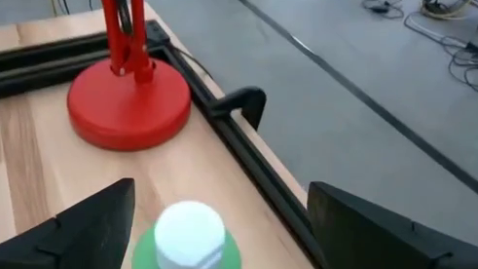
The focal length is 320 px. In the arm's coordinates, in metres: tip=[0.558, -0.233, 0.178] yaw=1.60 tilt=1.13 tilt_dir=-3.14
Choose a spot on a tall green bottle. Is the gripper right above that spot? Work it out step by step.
Tall green bottle: pixel (186, 253)
Where the gripper would land: (218, 223)
Error right in the picture ≈ -0.012 m
Error up in the picture ≈ -0.013 m
Picture right, in the arm's axes = (cos(yaw), sin(yaw)) = (cos(1.60), sin(1.60)) = (-0.029, 1.000)
Picture up, in the arm's axes = (-sin(yaw), cos(yaw)) = (-1.000, -0.029)
Move = error right × picture right + error up × picture up = -0.012 × (-0.029, 1.000) + (-0.013) × (-1.000, -0.029) = (0.013, -0.012) m
Goal = tip + move = (0.558, -0.233) + (0.013, -0.012) = (0.571, -0.245) m
Length of the move = √(0.013² + (-0.012)²) = 0.018 m
Lined up (within 0.02 m)? 0.018 < 0.02, so yes
